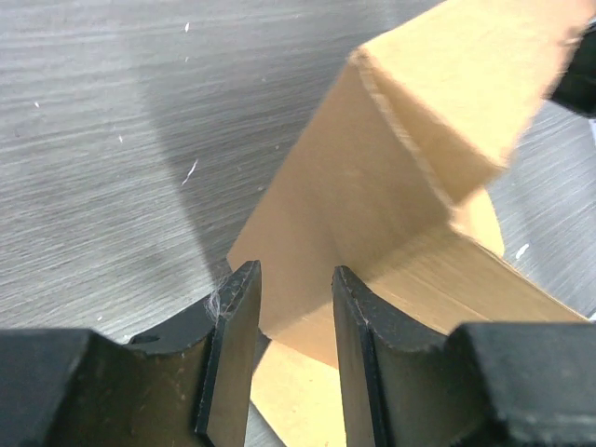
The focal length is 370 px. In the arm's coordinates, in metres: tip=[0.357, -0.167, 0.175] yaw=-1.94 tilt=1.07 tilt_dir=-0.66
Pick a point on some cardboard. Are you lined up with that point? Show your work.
Cardboard: at (375, 193)
Where the gripper would land, going straight down: (200, 266)
Offset right in the picture ~ 0.016 m
Offset up in the picture ~ 0.026 m
Picture right, in the arm's axes = (cos(yaw), sin(yaw)) = (cos(-1.94), sin(-1.94)) = (-0.361, -0.933)
Picture up, in the arm's axes = (-sin(yaw), cos(yaw)) = (0.933, -0.361)
Move = offset right * picture right + offset up * picture up = 0.016 * (-0.361, -0.933) + 0.026 * (0.933, -0.361) = (0.018, -0.024) m
Target = tip + move = (0.357, -0.167) + (0.018, -0.024) = (0.375, -0.191) m
Length of the move = sqrt(0.018**2 + (-0.024)**2) = 0.030 m
Lined up (within 0.02 m)? 0.030 >= 0.02, so no
